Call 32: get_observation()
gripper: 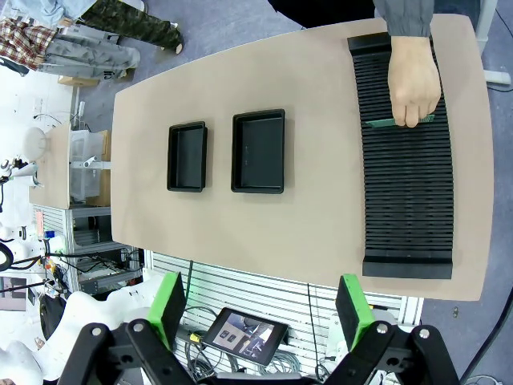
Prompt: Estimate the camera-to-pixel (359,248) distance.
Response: Estimated at 56.7 cm.

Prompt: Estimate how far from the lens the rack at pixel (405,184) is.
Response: 49.3 cm, roughly.

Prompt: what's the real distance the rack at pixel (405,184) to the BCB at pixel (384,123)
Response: Looks like 12.4 cm.

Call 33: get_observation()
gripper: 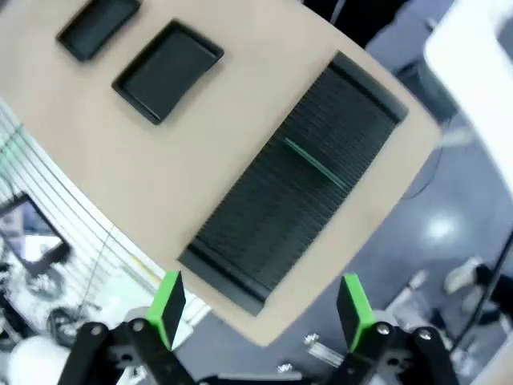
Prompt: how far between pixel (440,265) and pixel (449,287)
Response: ~16.8 cm

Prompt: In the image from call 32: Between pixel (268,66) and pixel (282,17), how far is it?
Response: roughly 119.7 cm

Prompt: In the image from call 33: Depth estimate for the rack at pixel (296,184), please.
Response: About 50.7 cm from the camera.

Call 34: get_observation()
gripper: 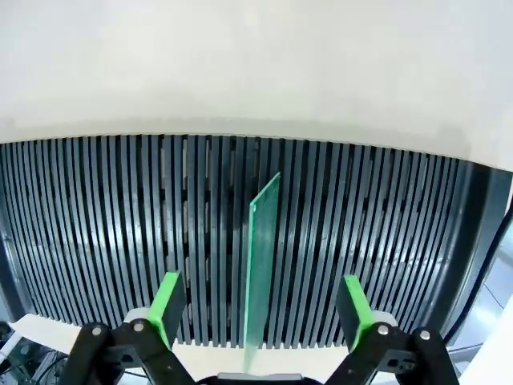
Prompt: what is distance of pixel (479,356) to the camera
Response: It's about 30.9 cm away.

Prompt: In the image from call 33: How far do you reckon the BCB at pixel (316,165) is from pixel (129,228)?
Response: approx 37.4 cm

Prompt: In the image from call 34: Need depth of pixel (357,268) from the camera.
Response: It's 20.8 cm away.

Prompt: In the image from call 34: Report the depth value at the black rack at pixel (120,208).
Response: Depth: 19.4 cm.

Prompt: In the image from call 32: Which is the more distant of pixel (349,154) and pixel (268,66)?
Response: Pixel (268,66) sits farther back.

